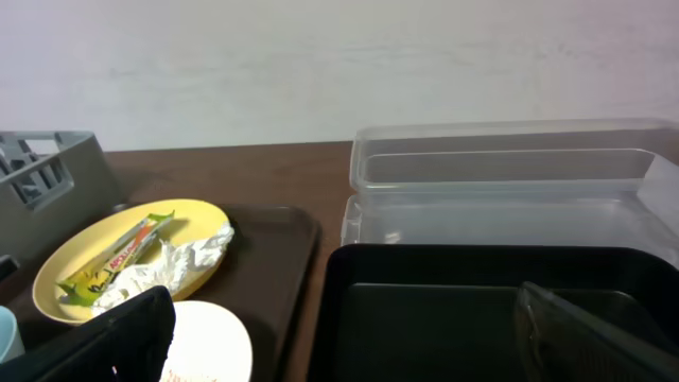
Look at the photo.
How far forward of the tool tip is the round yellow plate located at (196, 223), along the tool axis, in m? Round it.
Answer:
0.28 m along the approach axis.
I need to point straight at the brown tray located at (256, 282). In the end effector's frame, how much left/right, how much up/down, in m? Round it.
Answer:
The gripper should go 0.08 m left and 0.15 m down.
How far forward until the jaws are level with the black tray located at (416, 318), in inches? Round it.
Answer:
The black tray located at (416, 318): 6 in.
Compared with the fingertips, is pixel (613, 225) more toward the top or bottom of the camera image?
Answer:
Pixel (613, 225) is closer to the top edge than the fingertips.
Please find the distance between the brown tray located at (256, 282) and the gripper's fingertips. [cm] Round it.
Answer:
Close to 26 cm.
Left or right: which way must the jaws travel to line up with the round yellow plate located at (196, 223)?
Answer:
Hmm, left.
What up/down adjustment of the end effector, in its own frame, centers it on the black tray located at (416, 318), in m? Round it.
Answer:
In gripper coordinates, the vertical correction needed to align with the black tray located at (416, 318) is 0.15 m down.
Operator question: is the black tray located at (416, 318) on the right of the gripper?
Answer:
yes
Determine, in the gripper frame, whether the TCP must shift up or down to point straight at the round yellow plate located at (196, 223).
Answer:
Move down.
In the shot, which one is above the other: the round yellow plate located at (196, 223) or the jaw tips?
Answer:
The round yellow plate located at (196, 223) appears above the jaw tips in the shot.
